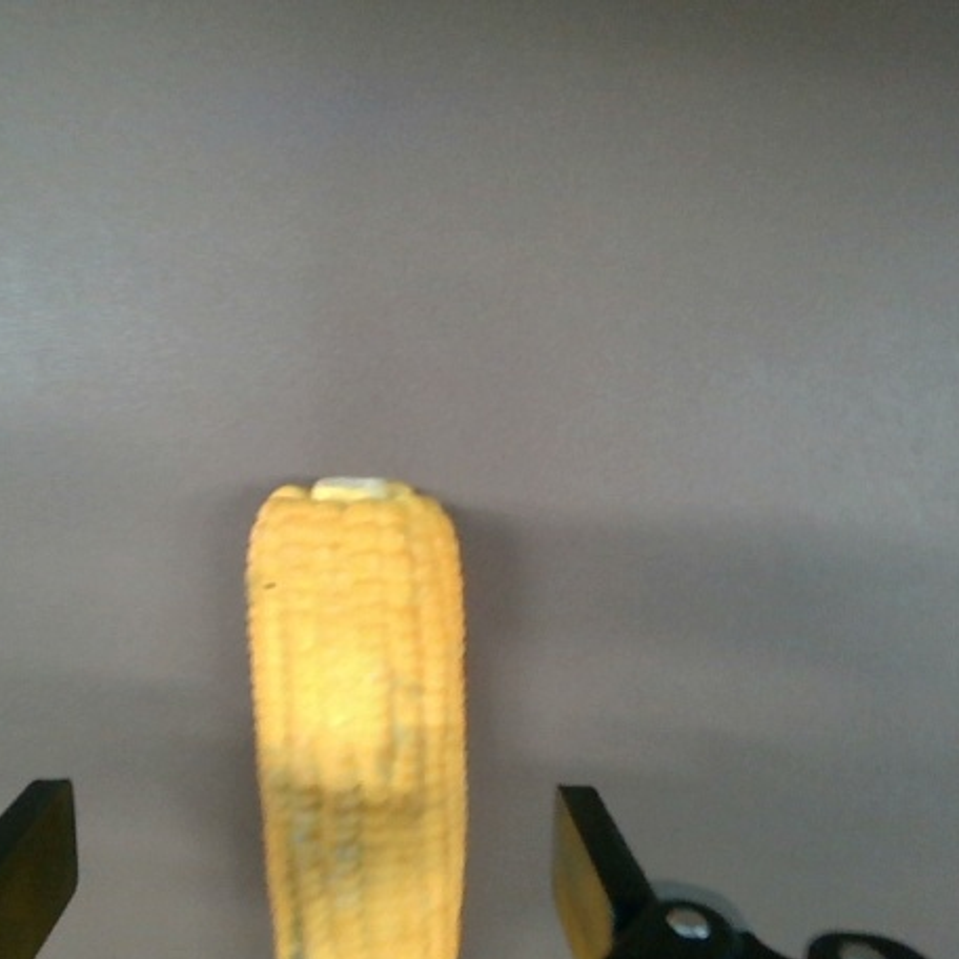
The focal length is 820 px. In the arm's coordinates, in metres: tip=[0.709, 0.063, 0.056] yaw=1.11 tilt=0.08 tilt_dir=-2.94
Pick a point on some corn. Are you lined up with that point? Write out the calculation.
Corn: at (354, 558)
Where the gripper would land: (327, 781)
Error right in the image ~ 0.007 m
Error up in the image ~ 0.049 m
Image right, in the arm's axes = (cos(yaw), sin(yaw)) = (cos(1.11), sin(1.11)) = (0.445, 0.896)
Image up, in the arm's axes = (-sin(yaw), cos(yaw)) = (-0.896, 0.445)
Move = error right * image right + error up * image up = 0.007 * (0.445, 0.896) + 0.049 * (-0.896, 0.445) = (-0.041, 0.028) m
Target = tip + move = (0.709, 0.063) + (-0.041, 0.028) = (0.668, 0.091) m
Length of the move = sqrt((-0.041)**2 + 0.028**2) = 0.050 m
Lined up (within 0.02 m)? 0.050 >= 0.02, so no
